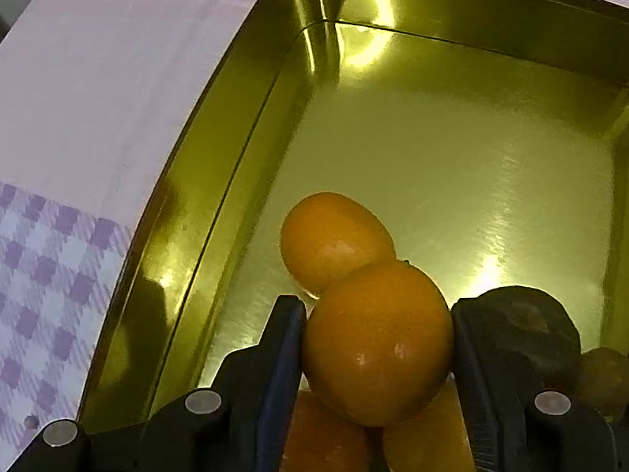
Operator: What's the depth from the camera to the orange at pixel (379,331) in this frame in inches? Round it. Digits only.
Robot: 4
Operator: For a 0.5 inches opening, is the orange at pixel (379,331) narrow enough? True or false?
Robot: false
